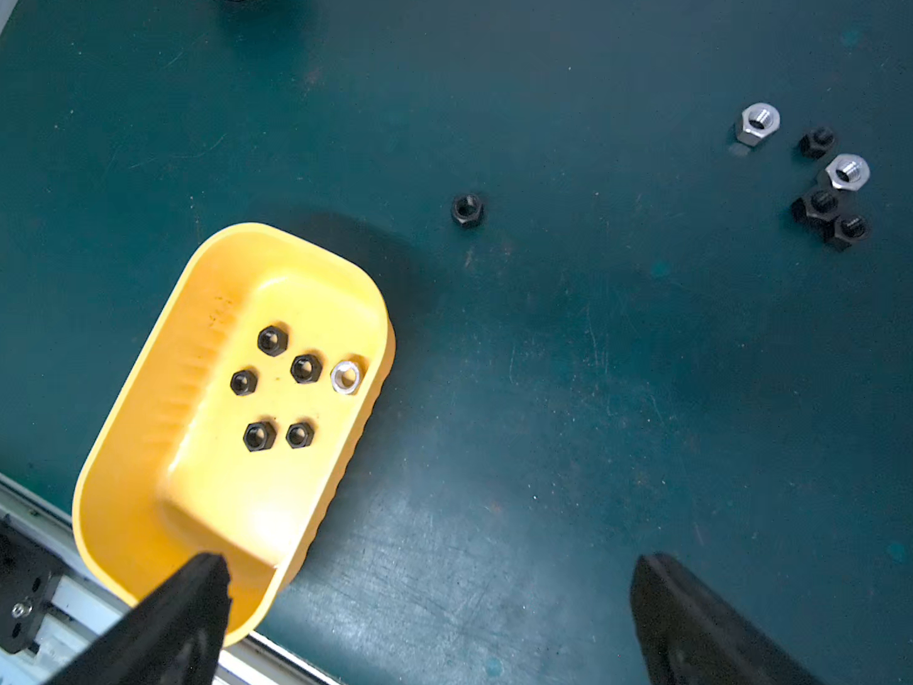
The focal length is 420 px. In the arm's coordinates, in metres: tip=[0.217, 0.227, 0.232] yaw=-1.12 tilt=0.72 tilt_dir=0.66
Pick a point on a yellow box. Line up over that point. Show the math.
Yellow box: pixel (210, 493)
Going straight down, the gripper lands at: (472, 494)
Error right in the image: about -0.208 m
Error up in the image: about -0.005 m
Image right, in the arm's axes = (cos(yaw), sin(yaw)) = (cos(-1.12), sin(-1.12)) = (0.436, -0.900)
Image up, in the arm's axes = (-sin(yaw), cos(yaw)) = (0.900, 0.436)
Move = error right * image right + error up * image up = -0.208 * (0.436, -0.900) + (-0.005) * (0.900, 0.436) = (-0.095, 0.185) m
New position = tip + move = (0.217, 0.227) + (-0.095, 0.185) = (0.122, 0.412) m
Distance to move = sqrt((-0.095)^2 + 0.185^2) = 0.208 m
Already lined up (within 0.02 m)? 0.208 >= 0.02, so no
